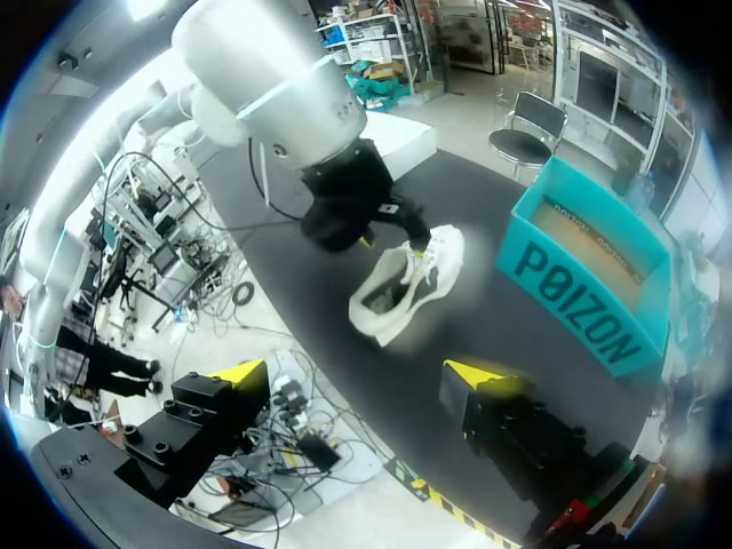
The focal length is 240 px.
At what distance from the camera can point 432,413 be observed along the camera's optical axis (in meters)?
0.351

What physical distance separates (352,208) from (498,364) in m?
0.363

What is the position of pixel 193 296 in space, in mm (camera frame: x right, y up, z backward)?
(-1401, -165, -1721)

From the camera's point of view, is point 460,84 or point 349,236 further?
point 460,84

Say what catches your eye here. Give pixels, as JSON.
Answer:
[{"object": "shoe", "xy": [406, 280]}]

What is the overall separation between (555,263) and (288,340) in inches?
52.39

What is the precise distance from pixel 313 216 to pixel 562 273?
0.393m

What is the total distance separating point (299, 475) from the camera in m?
0.772

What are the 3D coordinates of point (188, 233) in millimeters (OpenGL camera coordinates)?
(-1808, 464, -2088)

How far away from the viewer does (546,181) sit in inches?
16.77

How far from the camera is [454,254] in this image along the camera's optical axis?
0.435 m

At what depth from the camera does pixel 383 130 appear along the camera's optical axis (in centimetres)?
67.2

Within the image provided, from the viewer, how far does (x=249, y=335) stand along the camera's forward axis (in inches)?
56.28

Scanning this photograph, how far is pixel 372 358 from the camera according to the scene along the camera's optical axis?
0.430 m

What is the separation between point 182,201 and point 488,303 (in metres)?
3.749

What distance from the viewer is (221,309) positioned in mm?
1603

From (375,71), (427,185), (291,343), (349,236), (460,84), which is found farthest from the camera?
(460,84)

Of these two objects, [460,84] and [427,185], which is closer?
[427,185]
